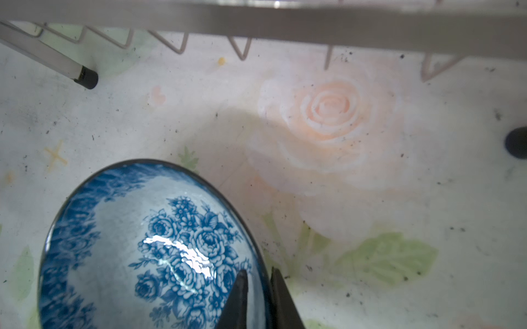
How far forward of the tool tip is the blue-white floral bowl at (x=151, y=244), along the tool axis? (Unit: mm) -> 26
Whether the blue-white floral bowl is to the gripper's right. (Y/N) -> N.
